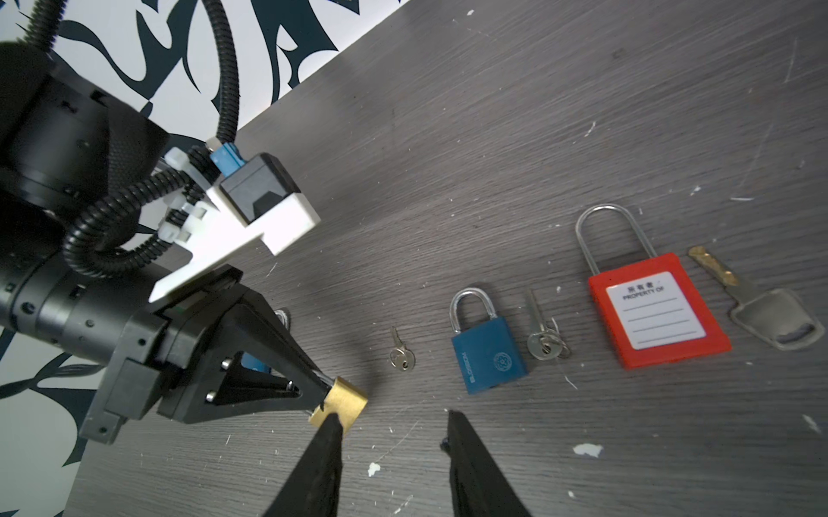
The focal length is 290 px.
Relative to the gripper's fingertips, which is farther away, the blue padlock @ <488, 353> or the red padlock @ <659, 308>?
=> The red padlock.
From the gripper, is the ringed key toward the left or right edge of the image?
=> Right.
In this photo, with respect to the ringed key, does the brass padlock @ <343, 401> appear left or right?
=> Left.
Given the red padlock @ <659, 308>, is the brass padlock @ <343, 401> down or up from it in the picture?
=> Down.
